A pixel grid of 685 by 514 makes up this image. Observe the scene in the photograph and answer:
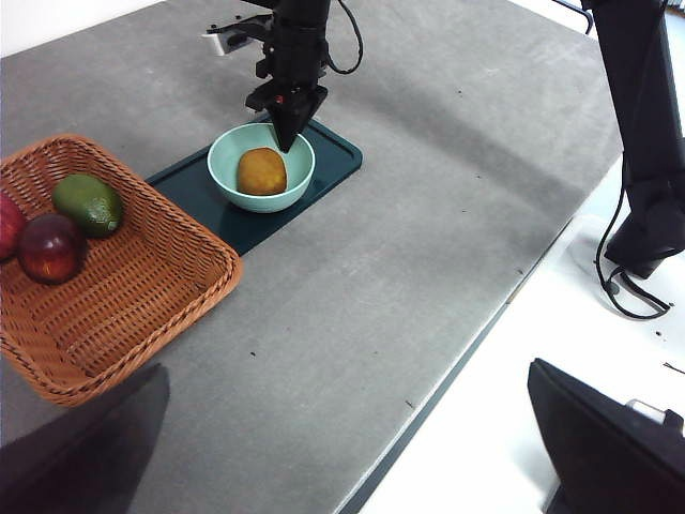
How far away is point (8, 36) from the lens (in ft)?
2.35

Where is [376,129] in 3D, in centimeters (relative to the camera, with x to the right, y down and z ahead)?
(3.7, -18.8, 71.1)

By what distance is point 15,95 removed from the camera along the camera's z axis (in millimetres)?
676

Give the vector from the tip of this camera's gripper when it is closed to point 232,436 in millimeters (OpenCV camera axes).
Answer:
(-104, 127, 303)

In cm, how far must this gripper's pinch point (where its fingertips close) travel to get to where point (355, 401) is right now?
34.9

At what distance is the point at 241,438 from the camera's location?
426 millimetres

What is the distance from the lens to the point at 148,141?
0.65 metres

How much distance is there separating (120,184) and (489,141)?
500 millimetres

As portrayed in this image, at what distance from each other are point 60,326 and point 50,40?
546mm

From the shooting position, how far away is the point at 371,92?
0.77 meters

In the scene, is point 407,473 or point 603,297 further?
point 603,297

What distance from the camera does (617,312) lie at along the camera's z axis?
54.8 cm

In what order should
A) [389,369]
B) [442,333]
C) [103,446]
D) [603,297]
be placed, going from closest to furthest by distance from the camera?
1. [103,446]
2. [389,369]
3. [442,333]
4. [603,297]

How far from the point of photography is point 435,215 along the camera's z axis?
0.61m

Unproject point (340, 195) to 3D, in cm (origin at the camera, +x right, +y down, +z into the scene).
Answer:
(-1.2, -7.9, 62.0)

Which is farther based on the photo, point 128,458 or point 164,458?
point 164,458

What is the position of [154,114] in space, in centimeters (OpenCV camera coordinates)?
(-27.4, -20.0, 68.2)

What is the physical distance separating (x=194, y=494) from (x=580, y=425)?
14.94 inches

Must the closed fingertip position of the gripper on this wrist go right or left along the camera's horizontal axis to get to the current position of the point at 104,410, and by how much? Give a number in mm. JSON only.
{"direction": "left", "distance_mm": 50}

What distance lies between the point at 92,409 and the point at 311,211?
50.9cm

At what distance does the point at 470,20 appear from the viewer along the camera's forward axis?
3.075ft

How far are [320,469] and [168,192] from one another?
370mm

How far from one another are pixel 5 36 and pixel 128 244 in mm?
452

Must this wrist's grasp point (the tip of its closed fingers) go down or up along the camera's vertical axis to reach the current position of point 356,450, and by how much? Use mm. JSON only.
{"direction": "down", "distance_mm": 140}

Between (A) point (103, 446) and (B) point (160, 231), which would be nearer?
(A) point (103, 446)

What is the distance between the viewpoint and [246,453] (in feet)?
1.38

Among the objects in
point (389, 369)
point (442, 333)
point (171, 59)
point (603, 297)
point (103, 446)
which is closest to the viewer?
point (103, 446)
